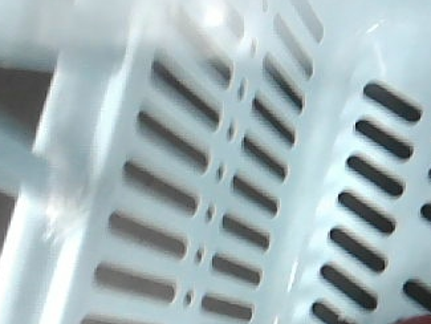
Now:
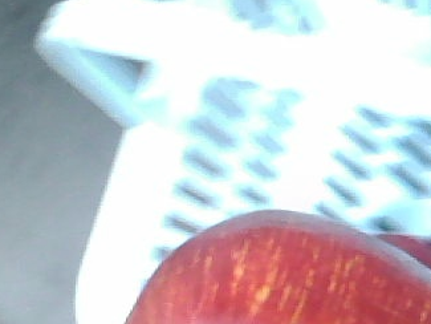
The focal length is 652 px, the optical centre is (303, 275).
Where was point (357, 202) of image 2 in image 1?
[382, 265]
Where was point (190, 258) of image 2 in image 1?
moved
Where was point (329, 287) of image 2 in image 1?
moved
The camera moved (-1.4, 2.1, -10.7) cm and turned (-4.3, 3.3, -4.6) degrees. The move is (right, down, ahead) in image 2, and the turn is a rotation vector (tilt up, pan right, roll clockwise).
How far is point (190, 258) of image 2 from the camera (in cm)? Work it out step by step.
Same point in image 1: it moved, so can't triangulate
Depth by eye ≈ 11.6 cm
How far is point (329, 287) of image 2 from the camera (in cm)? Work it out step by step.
Same point in image 1: it moved, so can't triangulate
Depth by eye ≈ 10.8 cm
